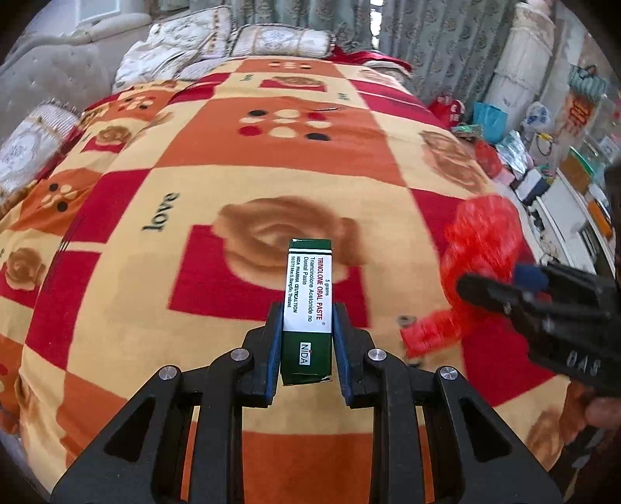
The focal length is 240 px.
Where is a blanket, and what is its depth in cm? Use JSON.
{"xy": [143, 254], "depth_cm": 18.7}
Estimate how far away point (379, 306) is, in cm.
18.6
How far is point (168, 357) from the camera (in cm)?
14.3
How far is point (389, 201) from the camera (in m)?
0.258
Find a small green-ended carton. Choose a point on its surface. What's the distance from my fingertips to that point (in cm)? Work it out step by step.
Where the fingertips would meet: pixel (306, 316), depth ~ 13.1 cm
Small green-ended carton: pixel (307, 321), depth ~ 10.8 cm
Ahead = object depth - fingertip depth = 10.8 - 13.1 = -2.3 cm
Right of the fingertips ~ 0.0 cm
Down from the fingertips ~ -0.4 cm
Total distance = sqrt(ahead**2 + right**2 + down**2) = sqrt((-2.3)**2 + 0.0**2 + (-0.4)**2) = 2.3 cm
